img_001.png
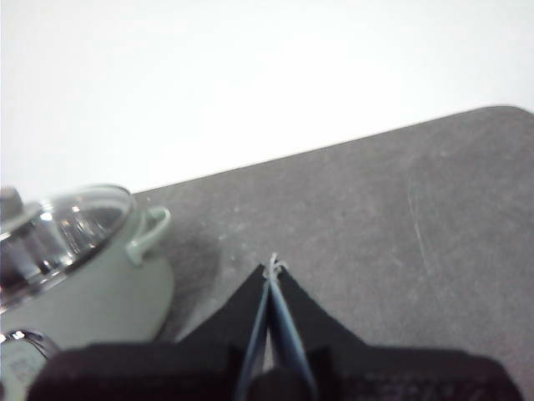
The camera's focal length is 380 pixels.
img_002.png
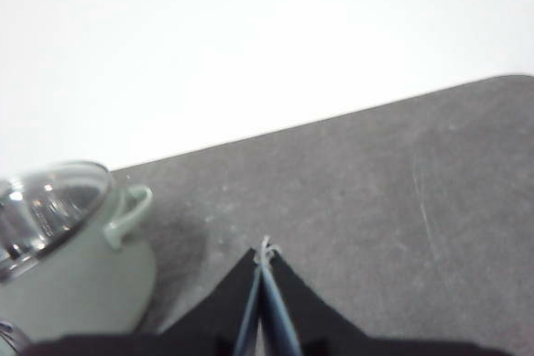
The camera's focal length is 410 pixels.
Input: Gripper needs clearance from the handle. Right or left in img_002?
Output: right
